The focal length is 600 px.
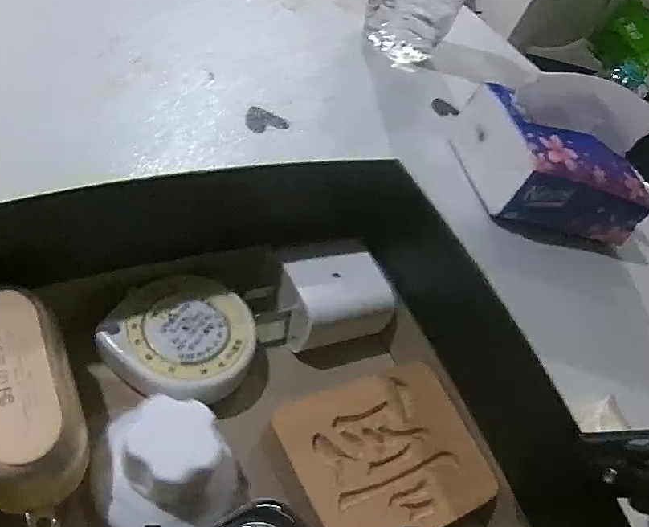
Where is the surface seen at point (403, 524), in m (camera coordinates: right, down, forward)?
(0.028, 0.088, 0.191)

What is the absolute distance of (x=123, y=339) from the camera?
0.21 meters

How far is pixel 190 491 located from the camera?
166mm

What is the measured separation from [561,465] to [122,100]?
0.969 feet

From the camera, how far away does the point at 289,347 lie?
24.7 centimetres

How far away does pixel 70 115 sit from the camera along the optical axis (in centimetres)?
30.9

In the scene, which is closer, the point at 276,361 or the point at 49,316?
the point at 49,316

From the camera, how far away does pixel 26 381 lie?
16.0 centimetres

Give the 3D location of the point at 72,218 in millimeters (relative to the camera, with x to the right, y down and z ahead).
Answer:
(-82, -18, 187)

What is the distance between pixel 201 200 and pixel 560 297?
0.23 metres

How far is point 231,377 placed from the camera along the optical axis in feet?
0.69

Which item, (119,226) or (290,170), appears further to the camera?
(290,170)

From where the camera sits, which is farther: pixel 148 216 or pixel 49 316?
pixel 148 216

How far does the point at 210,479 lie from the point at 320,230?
12.0 centimetres

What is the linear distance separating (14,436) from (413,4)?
0.43 meters

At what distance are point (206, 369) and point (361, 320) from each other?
2.76 inches

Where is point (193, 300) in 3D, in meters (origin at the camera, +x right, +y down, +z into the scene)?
(-0.050, 0.013, 0.227)

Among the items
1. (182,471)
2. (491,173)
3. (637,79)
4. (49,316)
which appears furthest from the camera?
(637,79)

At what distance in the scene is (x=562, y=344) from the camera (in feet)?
1.04

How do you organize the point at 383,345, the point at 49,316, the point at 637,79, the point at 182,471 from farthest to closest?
the point at 637,79 → the point at 383,345 → the point at 49,316 → the point at 182,471

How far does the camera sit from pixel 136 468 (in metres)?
0.16

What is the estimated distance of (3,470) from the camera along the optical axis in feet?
0.47

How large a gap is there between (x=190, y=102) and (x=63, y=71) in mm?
83
